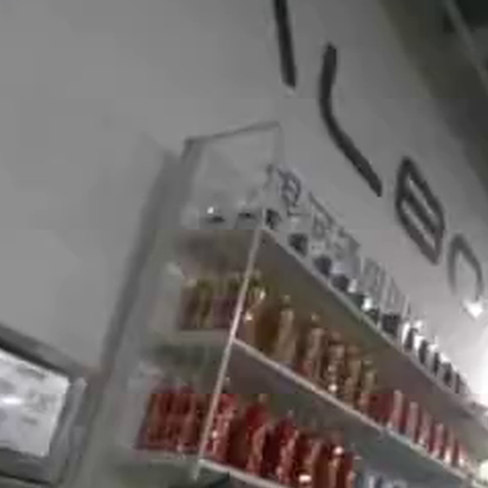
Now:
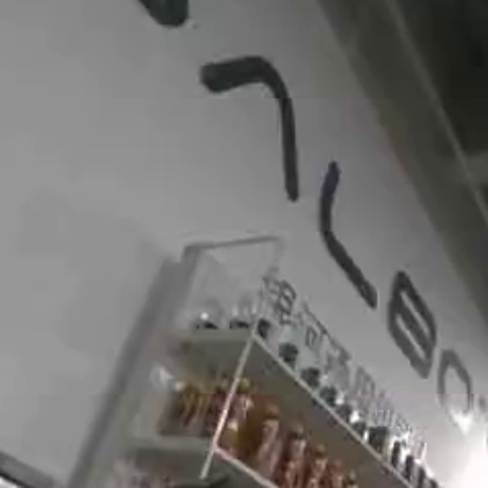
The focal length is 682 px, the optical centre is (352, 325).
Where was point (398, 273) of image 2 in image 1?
[403, 159]
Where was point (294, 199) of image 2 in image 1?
[291, 85]
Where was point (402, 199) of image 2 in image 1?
[404, 80]
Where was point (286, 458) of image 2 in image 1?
[303, 346]
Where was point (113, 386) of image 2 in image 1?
[127, 286]
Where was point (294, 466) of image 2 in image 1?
[311, 354]
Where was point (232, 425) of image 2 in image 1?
[248, 317]
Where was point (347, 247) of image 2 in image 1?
[350, 133]
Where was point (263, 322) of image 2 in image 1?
[271, 214]
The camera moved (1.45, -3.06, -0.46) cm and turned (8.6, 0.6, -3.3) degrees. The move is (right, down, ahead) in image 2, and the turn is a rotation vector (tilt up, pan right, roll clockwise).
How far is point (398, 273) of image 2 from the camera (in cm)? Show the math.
Same point in image 1: (403, 159)
Lens distortion: small
With the camera's turn undone = (403, 159) rotated by (-8.6, -0.6, 3.3) degrees = (401, 267)
Disparity in y = 267 - 273 = -6 px, too small to triangulate
Depth by eye ≈ 357.4 cm
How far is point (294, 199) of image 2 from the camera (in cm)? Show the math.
Same point in image 1: (291, 85)
Lens distortion: small
With the camera's turn undone = (291, 85) rotated by (-8.6, -0.6, 3.3) degrees = (297, 192)
Disparity in y = 192 - 199 = -7 px, too small to triangulate
Depth by eye ≈ 271.3 cm
